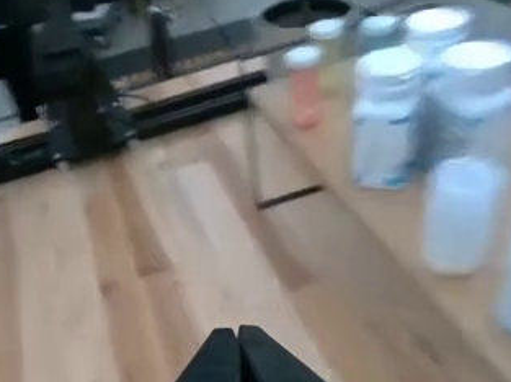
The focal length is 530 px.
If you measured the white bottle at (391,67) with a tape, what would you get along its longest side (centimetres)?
approx. 9.1 cm

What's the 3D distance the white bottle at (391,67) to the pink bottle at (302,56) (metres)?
approx. 0.112 m

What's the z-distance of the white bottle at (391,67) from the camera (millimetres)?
approx. 328 mm

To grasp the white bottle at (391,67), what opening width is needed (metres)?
approx. 0.038 m

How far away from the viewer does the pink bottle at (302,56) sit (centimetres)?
approx. 42.5 cm

